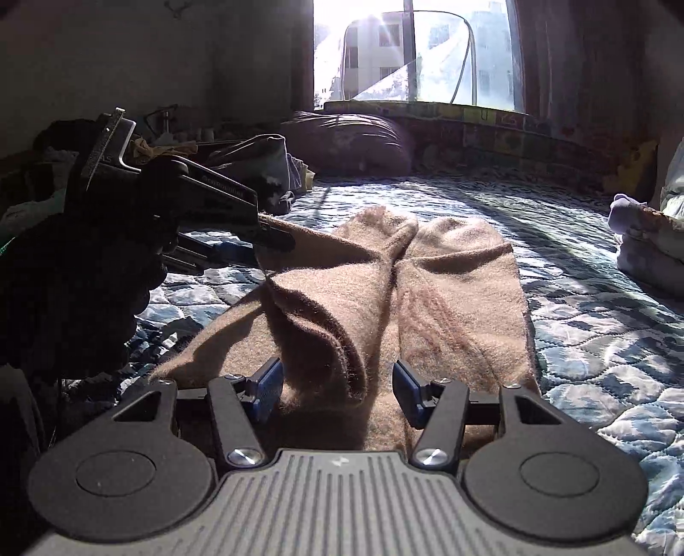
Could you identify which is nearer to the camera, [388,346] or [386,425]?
[386,425]

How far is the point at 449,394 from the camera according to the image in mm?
87

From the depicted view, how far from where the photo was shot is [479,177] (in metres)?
1.484

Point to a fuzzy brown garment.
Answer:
(453, 300)

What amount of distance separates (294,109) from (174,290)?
1.952 m

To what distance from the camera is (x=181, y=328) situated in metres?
0.240

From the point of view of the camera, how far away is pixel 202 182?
7.58 inches

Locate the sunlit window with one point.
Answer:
(411, 51)

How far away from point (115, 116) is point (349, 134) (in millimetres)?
1253

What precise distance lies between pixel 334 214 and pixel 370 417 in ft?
1.556

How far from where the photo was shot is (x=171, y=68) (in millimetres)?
1539

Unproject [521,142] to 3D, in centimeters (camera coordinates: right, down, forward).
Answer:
(102.2, -81.7, 142.2)

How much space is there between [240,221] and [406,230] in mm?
221

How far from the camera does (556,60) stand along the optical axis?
107.8cm

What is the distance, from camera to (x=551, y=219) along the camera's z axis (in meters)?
0.673

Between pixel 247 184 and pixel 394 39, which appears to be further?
pixel 394 39

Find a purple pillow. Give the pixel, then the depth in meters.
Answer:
(351, 141), 1.263 meters

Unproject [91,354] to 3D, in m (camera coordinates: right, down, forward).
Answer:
(-0.138, 0.037, 0.136)

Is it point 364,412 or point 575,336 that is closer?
point 364,412

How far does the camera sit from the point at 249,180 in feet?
2.012

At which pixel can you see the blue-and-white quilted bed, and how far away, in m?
(607, 334), 0.215 m
